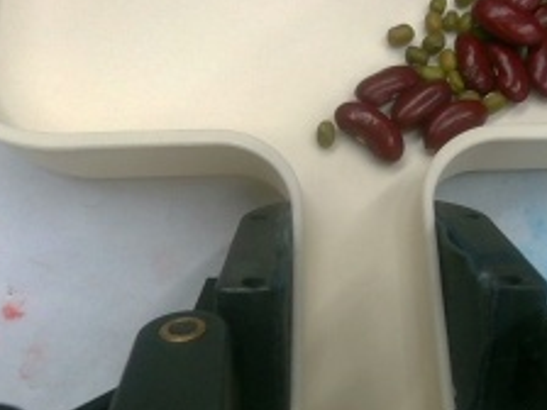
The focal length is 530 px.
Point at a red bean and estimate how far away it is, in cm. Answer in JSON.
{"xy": [362, 120], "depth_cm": 10.4}
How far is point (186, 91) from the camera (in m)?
0.11
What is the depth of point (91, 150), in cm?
9.1
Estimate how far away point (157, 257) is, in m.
0.11
